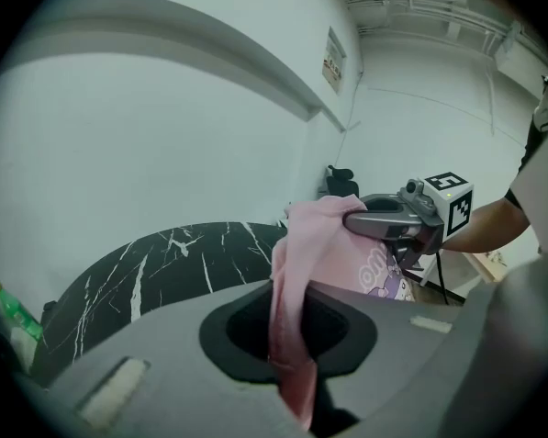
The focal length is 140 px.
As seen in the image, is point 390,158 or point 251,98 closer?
point 251,98

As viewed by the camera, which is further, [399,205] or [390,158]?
[390,158]

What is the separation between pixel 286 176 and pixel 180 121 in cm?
86.8

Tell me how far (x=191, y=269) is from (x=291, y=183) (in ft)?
3.642

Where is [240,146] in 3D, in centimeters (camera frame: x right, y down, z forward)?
(-19.4, -40.6, 71.3)

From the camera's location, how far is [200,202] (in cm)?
68.1

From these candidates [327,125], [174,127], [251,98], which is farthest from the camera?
[327,125]

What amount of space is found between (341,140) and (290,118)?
34.64 inches

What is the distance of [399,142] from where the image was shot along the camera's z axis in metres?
1.061

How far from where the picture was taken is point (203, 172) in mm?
626

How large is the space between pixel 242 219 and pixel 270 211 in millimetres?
283

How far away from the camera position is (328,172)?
1460 mm

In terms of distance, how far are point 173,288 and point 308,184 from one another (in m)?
1.309

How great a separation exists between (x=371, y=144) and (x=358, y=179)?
44.2 cm

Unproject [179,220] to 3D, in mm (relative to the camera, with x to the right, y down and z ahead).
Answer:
(-474, 13, 626)

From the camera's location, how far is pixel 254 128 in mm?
725

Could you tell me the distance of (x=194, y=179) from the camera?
60.5cm

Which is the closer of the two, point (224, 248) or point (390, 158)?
point (224, 248)

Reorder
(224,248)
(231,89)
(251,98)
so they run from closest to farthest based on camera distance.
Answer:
1. (224,248)
2. (231,89)
3. (251,98)

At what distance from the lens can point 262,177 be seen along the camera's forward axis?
3.114 feet

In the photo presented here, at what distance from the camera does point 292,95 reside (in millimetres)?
792

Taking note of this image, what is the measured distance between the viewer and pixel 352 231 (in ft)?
0.520

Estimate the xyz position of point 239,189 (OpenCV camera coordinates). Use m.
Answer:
(-0.218, -0.182, 0.840)
